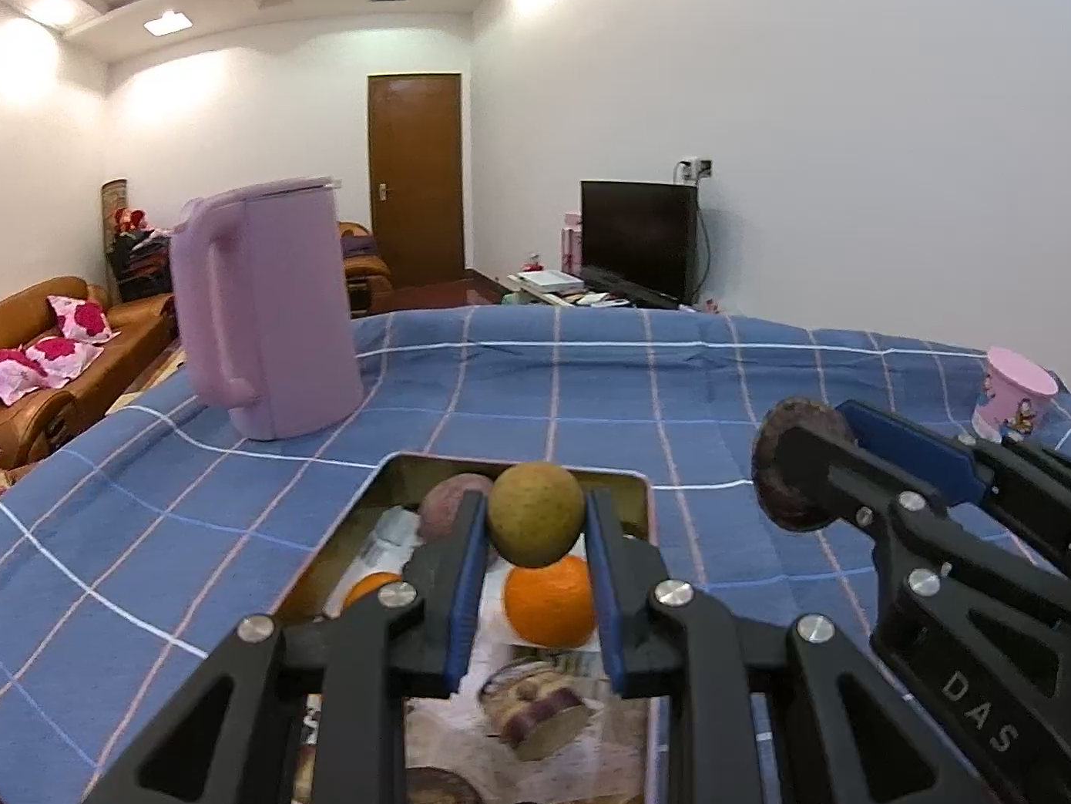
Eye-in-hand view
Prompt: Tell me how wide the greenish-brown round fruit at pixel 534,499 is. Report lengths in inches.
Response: 0.9 inches or so.

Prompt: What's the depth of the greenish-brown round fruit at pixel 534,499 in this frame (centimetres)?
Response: Somewhere near 10.6 centimetres.

